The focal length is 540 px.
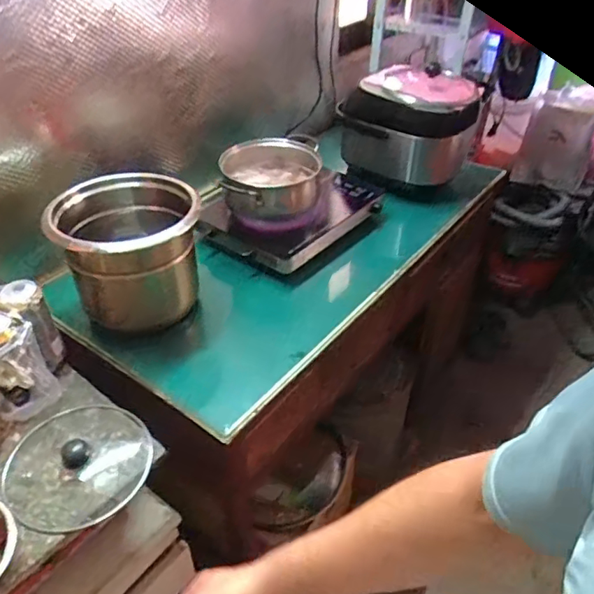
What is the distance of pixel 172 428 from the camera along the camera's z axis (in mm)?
1168

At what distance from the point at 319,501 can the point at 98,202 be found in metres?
0.946

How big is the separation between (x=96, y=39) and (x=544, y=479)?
3.878 feet

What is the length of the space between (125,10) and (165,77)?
228mm

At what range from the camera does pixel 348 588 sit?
519 mm

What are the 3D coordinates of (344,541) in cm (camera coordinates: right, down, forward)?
(4.5, 22.8, 50.3)

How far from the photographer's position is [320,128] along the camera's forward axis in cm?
221.6

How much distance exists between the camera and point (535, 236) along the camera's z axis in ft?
8.321

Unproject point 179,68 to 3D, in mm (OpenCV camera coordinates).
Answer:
(-303, -586, 1388)

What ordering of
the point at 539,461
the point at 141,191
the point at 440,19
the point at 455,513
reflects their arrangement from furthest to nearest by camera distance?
the point at 440,19 → the point at 141,191 → the point at 455,513 → the point at 539,461

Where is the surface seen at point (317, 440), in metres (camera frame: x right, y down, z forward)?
(0.054, 0.377, 1.416)

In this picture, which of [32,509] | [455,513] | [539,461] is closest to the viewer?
[539,461]

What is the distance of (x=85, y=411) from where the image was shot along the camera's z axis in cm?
92.9

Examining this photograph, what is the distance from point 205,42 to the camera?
1.430 meters

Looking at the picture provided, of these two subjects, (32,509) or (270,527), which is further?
(270,527)

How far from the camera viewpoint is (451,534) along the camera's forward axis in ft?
1.535

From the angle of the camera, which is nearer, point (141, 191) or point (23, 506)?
point (23, 506)

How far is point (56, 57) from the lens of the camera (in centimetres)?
108.7

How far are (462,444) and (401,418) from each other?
41.5 centimetres

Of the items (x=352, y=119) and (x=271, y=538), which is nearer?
(x=271, y=538)

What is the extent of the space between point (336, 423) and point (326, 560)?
1006 millimetres

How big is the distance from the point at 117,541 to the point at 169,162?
103.3cm

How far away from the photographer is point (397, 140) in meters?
1.507
